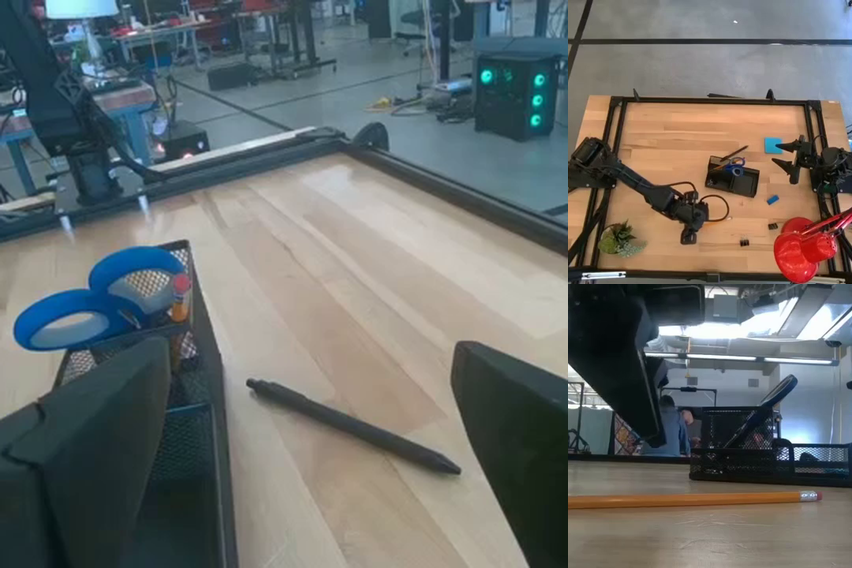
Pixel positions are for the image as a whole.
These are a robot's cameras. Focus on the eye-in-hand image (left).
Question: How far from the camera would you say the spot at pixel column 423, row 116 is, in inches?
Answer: 157.3 in.

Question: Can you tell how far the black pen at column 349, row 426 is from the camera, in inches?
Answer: 12.1 in.

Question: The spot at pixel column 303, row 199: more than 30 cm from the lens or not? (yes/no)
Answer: Yes.

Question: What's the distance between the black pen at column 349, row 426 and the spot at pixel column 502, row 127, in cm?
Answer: 345.9 cm.

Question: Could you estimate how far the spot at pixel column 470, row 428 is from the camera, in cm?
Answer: 10.1 cm.

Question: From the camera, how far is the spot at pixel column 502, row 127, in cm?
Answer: 329.4 cm.

